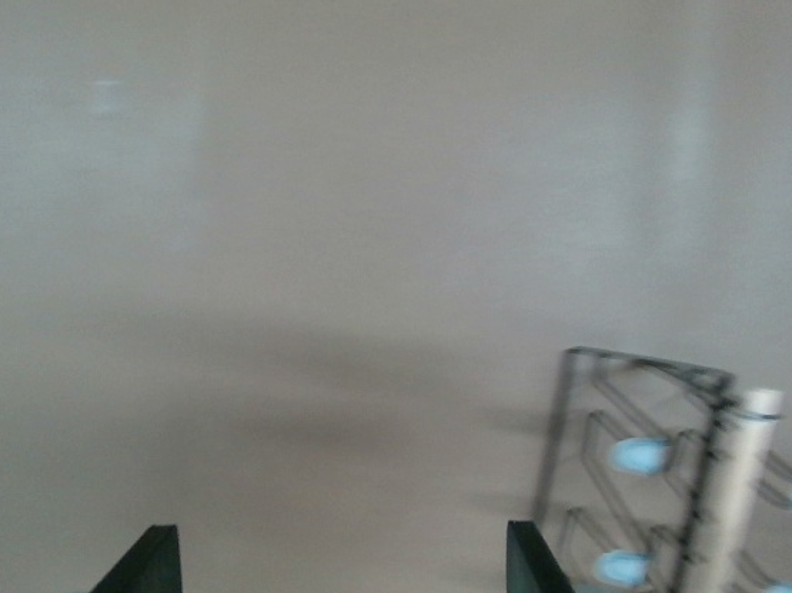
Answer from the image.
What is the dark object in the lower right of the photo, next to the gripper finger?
a black wire rack
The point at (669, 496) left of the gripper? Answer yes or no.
no
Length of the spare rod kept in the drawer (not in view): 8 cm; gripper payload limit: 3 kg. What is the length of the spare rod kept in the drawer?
8 cm
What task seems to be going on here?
unclear; perhaps handling items at a rack
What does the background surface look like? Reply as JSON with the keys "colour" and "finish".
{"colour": "grey", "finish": "smooth, slightly shiny"}
